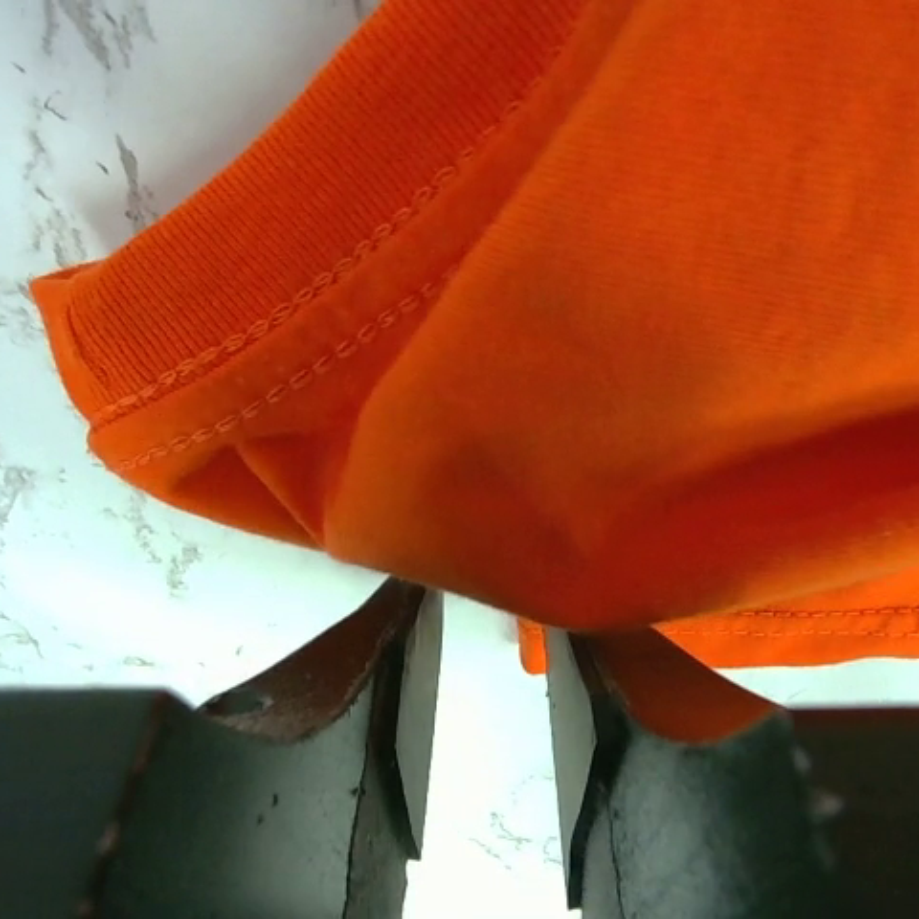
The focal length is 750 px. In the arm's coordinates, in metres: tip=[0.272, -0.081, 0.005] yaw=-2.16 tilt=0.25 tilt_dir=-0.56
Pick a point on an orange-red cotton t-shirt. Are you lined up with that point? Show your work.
Orange-red cotton t-shirt: pixel (600, 314)
Going straight down, the gripper lands at: (491, 552)
Gap right in the picture ≈ 0.011 m
Gap up in the picture ≈ 0.076 m
Picture right, in the arm's axes = (cos(yaw), sin(yaw)) = (cos(-2.16), sin(-2.16)) = (-0.556, -0.831)
Picture up, in the arm's axes = (-sin(yaw), cos(yaw)) = (0.831, -0.556)
Move = gap right · picture right + gap up · picture up = 0.011 · (-0.556, -0.831) + 0.076 · (0.831, -0.556) = (0.057, -0.051) m
New position = tip + move = (0.272, -0.081) + (0.057, -0.051) = (0.329, -0.132) m
Distance to move = √(0.057² + (-0.051)²) = 0.076 m
Lined up (within 0.02 m)? 0.076 ≥ 0.02, so no
